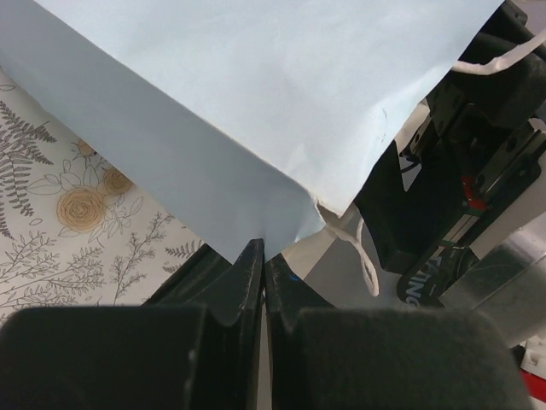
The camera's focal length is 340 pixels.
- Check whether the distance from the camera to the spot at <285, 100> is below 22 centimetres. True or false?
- True.
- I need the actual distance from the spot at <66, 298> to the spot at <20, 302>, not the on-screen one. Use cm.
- Looks like 3.3 centimetres.
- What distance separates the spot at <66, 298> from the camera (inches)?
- Its depth is about 11.7 inches.
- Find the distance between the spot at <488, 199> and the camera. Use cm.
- It's roughly 14.6 centimetres from the lens.
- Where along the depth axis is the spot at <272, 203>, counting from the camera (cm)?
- Looks like 12.7 centimetres.
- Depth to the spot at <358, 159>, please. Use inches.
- About 4.8 inches.
